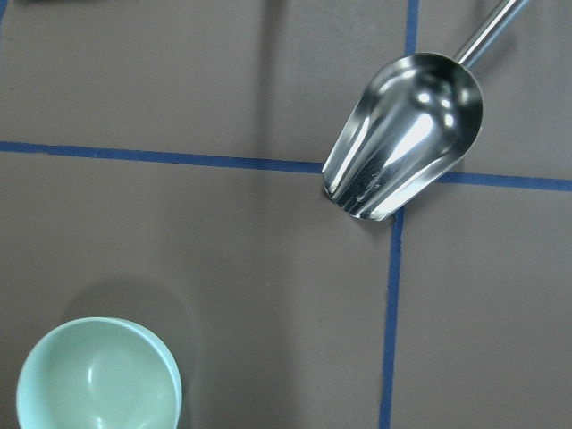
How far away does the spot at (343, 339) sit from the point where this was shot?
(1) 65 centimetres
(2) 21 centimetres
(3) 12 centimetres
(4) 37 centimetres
(4)
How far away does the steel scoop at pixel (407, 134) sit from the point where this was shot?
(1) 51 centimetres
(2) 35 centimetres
(2)
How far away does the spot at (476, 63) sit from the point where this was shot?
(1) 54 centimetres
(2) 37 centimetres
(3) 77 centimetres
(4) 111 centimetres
(2)
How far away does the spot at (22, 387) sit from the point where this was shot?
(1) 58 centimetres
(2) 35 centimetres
(2)
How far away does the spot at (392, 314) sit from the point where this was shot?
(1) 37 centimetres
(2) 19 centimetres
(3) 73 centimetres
(1)
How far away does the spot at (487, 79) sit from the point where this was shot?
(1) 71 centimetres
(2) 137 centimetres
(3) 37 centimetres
(3)
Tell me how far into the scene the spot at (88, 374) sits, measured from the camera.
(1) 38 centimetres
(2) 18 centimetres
(1)
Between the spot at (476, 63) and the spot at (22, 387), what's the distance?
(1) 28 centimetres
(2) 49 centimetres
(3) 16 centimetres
(2)
